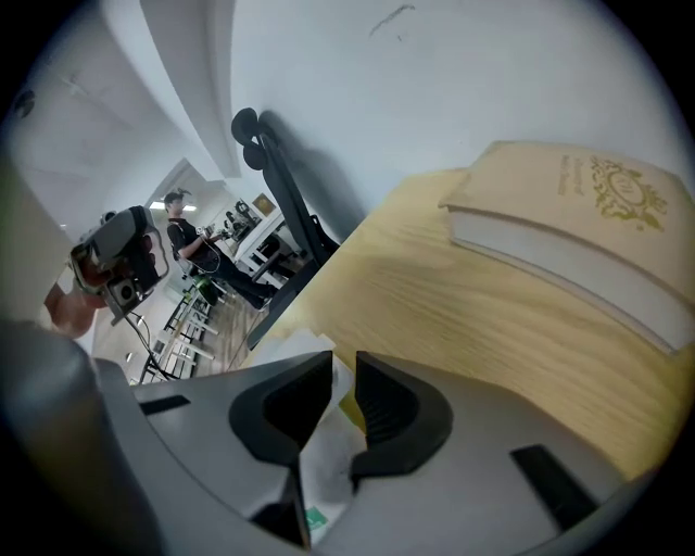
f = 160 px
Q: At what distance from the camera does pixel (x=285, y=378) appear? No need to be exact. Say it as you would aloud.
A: Sixty-three millimetres
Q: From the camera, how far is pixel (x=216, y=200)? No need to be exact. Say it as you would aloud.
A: Three thousand eight hundred twenty-six millimetres
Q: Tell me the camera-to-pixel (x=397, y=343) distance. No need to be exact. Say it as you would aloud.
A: One hundred twenty-eight millimetres
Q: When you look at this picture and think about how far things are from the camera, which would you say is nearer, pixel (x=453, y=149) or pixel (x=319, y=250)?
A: Pixel (x=453, y=149)
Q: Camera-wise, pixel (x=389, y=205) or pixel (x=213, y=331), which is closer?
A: Pixel (x=389, y=205)
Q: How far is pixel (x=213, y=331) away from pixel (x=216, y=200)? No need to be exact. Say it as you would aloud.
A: Three thousand seven hundred eight millimetres
